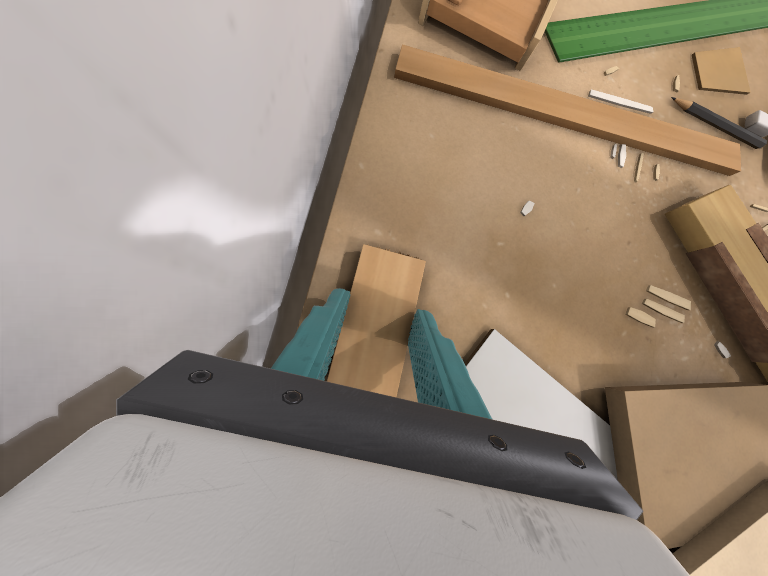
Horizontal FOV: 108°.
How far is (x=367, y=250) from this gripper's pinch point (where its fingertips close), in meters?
0.04

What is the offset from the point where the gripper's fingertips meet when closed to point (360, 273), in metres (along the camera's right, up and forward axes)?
(-0.013, 0.028, 0.002)

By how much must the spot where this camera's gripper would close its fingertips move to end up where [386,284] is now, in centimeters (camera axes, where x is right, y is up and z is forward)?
(0.5, 2.1, 0.3)

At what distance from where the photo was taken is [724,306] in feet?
0.74

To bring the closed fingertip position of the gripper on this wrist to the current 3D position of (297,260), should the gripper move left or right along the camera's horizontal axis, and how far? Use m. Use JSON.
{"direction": "left", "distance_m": 0.067}

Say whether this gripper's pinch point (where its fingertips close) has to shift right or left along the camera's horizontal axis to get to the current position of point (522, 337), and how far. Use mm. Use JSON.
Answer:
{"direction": "right", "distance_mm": 106}

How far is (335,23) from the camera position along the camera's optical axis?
0.20m

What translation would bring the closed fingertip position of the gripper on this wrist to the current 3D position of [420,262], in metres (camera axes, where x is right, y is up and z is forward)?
(0.028, 0.036, 0.008)

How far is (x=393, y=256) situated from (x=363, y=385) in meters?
0.09

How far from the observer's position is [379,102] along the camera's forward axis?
0.22 meters

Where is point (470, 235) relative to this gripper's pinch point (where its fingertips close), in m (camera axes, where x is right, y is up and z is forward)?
(0.070, 0.059, 0.030)

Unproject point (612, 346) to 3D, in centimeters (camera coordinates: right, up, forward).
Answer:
(17.5, -4.5, 21.3)

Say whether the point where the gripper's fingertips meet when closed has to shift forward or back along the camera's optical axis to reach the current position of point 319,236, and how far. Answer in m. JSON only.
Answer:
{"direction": "forward", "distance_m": 0.082}

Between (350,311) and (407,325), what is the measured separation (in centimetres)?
3.9

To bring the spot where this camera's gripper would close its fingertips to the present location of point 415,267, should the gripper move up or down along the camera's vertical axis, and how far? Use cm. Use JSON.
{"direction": "up", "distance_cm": 3.3}

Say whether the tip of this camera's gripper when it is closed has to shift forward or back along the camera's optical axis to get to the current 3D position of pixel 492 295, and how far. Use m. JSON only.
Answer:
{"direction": "forward", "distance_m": 0.024}

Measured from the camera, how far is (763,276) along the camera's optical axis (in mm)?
217

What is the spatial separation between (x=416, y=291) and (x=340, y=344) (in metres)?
0.06

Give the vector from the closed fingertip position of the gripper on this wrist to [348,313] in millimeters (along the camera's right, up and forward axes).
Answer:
(-20, 2, -3)

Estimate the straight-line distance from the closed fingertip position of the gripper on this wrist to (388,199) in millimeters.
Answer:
90
